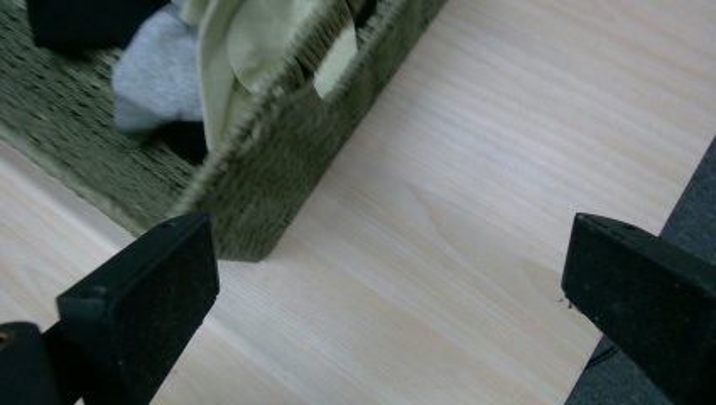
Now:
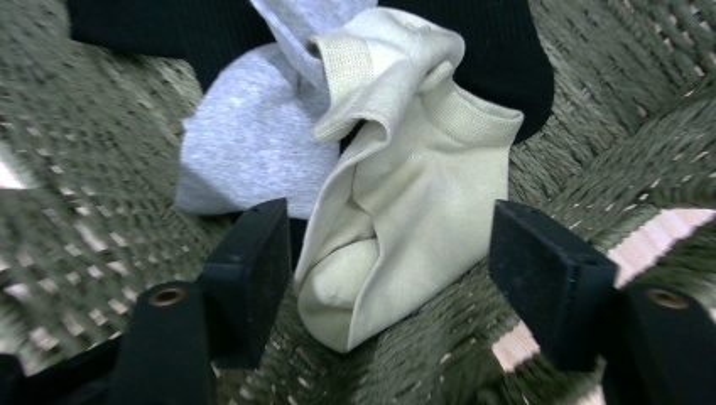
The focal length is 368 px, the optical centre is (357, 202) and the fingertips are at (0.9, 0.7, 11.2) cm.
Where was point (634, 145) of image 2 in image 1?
out of view
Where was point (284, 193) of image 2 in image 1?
[192, 97]
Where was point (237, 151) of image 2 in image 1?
[150, 71]
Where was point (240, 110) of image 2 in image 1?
[148, 44]
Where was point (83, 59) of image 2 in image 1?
[50, 69]
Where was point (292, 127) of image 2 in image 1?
[189, 51]
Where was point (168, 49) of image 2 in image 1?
[102, 39]
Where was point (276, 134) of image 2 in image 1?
[176, 55]
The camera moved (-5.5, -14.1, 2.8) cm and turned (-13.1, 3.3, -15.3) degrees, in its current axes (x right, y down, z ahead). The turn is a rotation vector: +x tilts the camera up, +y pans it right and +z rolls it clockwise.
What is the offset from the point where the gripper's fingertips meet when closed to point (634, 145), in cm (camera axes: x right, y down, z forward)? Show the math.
Same point in image 1: out of view, so can't triangulate
Estimated depth ≈ 17.2 cm
Right of the camera ≈ 13.1 cm
Down from the camera ≈ -2.7 cm
From the fingertips = (right, down, depth) − fingertips = (13.1, -2.7, 17.2) − (0.9, 0.7, 11.2) = (12.2, -3.4, 6.0) cm
Between the fingers? no
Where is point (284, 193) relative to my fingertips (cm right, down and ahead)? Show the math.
Same point in image 1: (192, 97)
Lens distortion: small
Corrected for the turn = (192, 97) rotated by (13.1, -3.3, 15.3) degrees = (196, -57)
Disparity in y = -57 − 193 = -250 px
Pixels from centre = -57 − 202 = -259 px
Depth = (focal length × move down − pixels from centre × move ahead) / disparity = (368 × (-14.1) − (-259) × 2.8) / (-250) = (-5188.8 − (-725.2)) / (-250) = -4463.6 / (-250) = 17.9 cm
Right of the camera = (x − centre x) × depth / focal length = (284 − 357) × 17.9 / 368 = -3.6 cm
Down from the camera = (y − centre y) × depth / focal length = (193 − 202) × 17.9 / 368 = -0.4 cm
From the fingertips = (right, down, depth) − fingertips = (-3.6, -0.4, 17.9) − (0.9, 0.7, 11.2) = (-4.5, -1.1, 6.7) cm
Between the fingers? no
